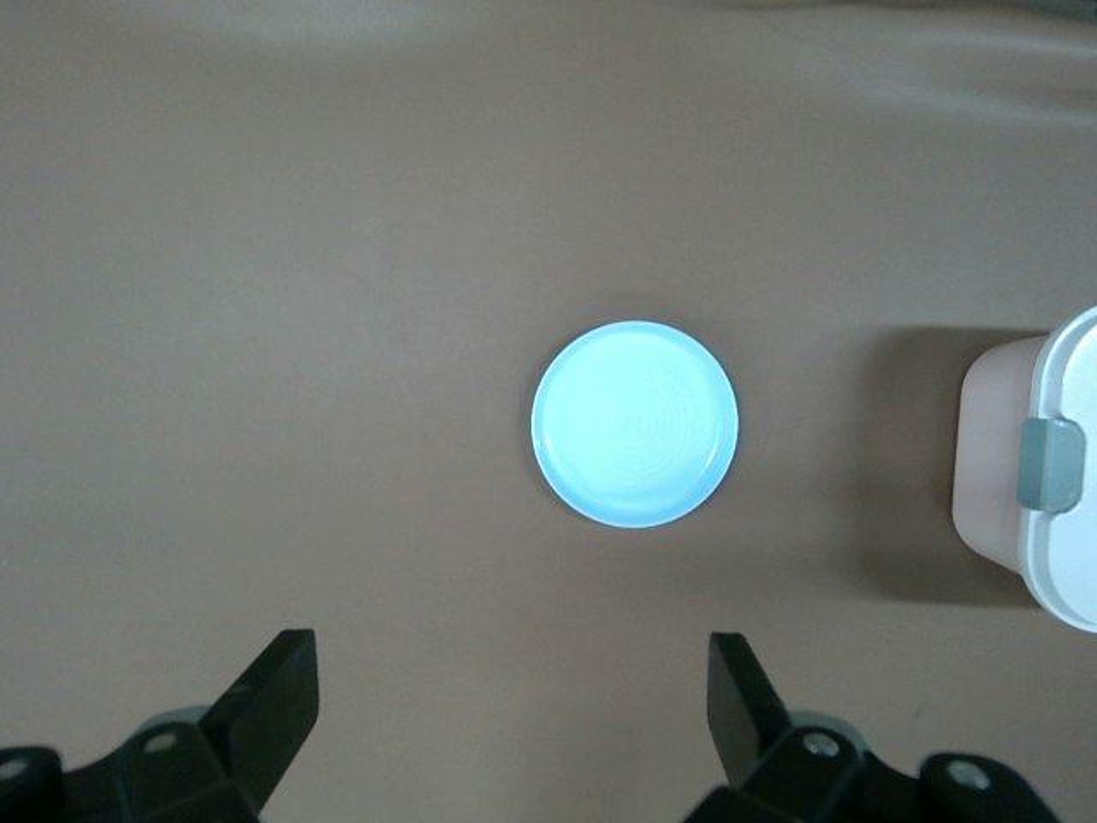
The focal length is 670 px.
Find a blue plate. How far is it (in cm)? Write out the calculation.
Pixel: (635, 403)
Endpoints: (635, 321), (635, 527)
Size in the image = 527 − 321 = 206 px
Real size ≈ 18.7 cm
Depth = focal length × real size ÷ size in the image = 670 × 18.7 ÷ 206 = 60.8 cm
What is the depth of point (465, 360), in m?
0.62
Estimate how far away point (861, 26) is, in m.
0.60
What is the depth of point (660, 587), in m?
0.62
